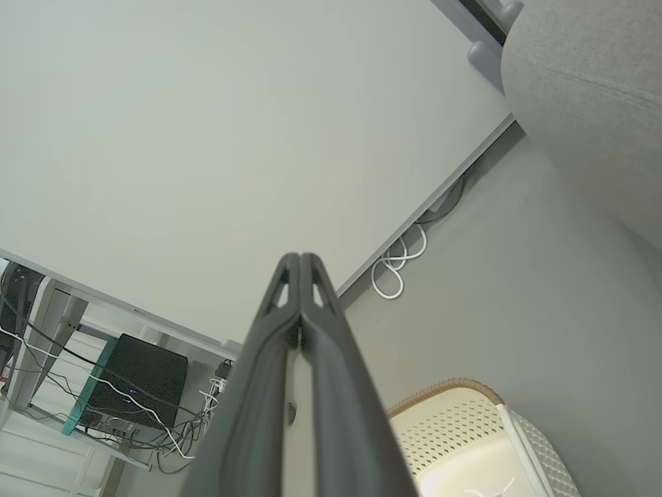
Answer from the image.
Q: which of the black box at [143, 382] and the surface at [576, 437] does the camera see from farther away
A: the black box at [143, 382]
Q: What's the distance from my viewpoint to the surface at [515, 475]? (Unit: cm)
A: 45.6 centimetres
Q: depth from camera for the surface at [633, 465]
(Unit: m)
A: 0.380 metres
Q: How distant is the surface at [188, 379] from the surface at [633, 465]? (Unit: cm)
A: 223.5 centimetres
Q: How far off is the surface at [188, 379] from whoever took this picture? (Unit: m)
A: 2.110 metres
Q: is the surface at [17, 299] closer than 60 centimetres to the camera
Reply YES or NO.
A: NO
